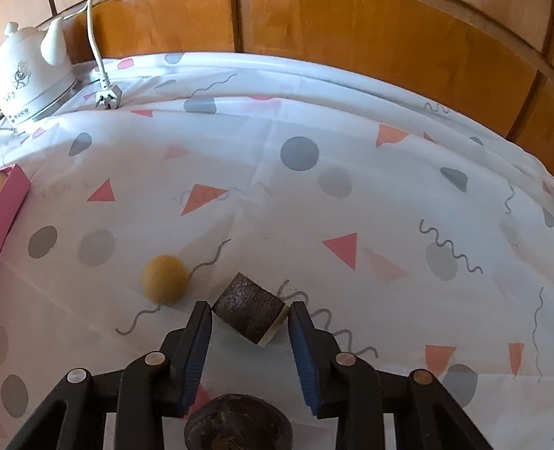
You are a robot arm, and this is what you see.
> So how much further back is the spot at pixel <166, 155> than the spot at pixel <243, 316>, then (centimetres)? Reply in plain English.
Relative to the spot at pixel <243, 316>, the spot at pixel <166, 155> is further back by 8.6 centimeters.
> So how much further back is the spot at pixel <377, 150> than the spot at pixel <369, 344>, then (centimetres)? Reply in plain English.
Relative to the spot at pixel <369, 344>, the spot at pixel <377, 150> is further back by 6.9 centimeters.
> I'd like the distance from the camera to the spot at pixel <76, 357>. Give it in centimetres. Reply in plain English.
The distance between the lens and the spot at pixel <76, 357> is 10.5 centimeters.
